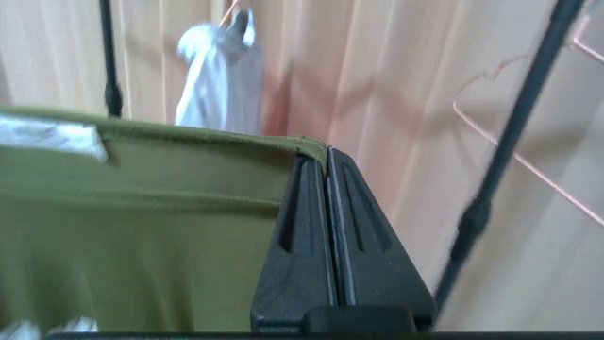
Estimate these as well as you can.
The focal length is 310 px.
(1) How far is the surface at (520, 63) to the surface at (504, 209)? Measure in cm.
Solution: 29.7 centimeters.
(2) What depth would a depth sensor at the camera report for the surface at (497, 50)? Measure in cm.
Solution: 54.3 centimeters.
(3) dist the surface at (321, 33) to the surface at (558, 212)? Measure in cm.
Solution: 60.6 centimeters.
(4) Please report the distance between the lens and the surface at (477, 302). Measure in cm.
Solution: 76.8 centimeters.
